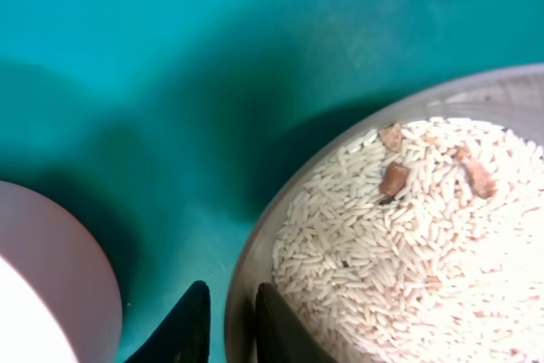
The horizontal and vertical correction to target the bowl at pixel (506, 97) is 8.1 centimeters right and 5.4 centimeters up.
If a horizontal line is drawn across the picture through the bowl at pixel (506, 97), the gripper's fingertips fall below it.
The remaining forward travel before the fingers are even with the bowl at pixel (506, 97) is 2.5 centimeters.
